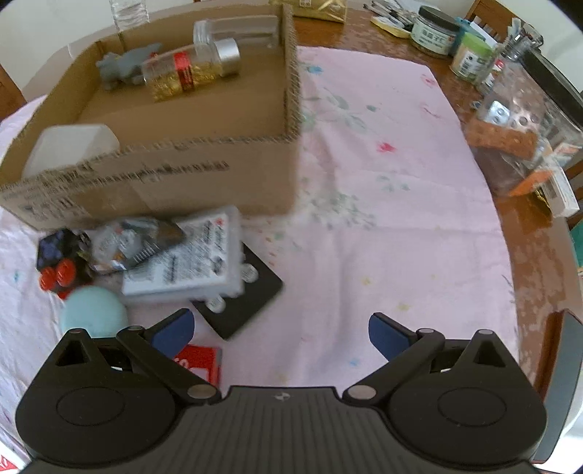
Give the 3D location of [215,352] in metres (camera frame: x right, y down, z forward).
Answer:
(-0.040, 0.062, 0.153)

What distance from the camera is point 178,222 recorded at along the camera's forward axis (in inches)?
6.63

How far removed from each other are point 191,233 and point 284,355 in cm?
9.6

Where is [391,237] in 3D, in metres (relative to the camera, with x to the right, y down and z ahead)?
(0.080, -0.009, 0.188)

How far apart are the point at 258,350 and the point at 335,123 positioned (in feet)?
0.66

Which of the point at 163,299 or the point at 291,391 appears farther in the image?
the point at 163,299

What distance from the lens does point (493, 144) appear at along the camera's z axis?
0.20m

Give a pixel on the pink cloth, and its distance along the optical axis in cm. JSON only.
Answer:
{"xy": [383, 237], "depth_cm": 18.8}

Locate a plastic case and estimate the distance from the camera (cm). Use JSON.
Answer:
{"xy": [190, 255], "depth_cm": 15.6}

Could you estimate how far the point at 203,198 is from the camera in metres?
0.16

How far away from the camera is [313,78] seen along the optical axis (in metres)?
0.25

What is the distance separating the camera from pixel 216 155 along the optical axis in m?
0.12

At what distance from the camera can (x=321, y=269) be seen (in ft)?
0.59

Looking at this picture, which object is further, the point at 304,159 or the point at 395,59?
the point at 395,59

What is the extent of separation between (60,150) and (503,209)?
0.40m

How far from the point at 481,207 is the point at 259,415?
25.4cm

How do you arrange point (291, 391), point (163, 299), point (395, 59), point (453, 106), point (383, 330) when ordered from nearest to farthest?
point (291, 391) < point (383, 330) < point (163, 299) < point (453, 106) < point (395, 59)

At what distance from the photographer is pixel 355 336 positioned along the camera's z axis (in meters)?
0.16

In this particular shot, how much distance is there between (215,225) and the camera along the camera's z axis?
0.16 m
